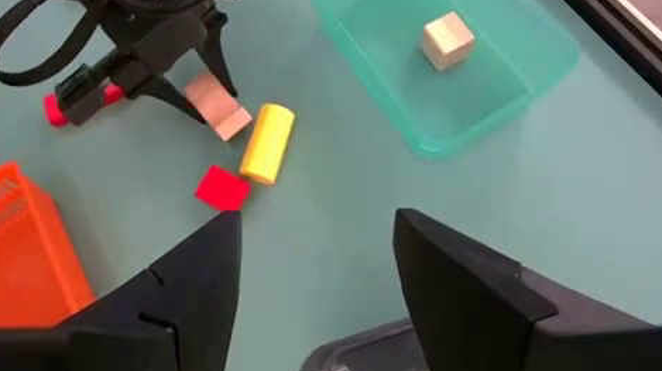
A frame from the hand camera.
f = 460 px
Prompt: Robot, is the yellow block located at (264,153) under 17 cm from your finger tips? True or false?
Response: false

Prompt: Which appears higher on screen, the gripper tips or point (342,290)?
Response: the gripper tips

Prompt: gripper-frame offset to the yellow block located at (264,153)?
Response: left 2.7 cm / down 6.8 cm / forward 24.8 cm

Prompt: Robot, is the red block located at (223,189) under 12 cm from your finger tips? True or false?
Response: false

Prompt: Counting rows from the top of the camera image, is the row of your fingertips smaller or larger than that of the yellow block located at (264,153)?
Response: larger

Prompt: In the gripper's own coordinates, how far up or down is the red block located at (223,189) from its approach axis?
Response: down 9.7 cm

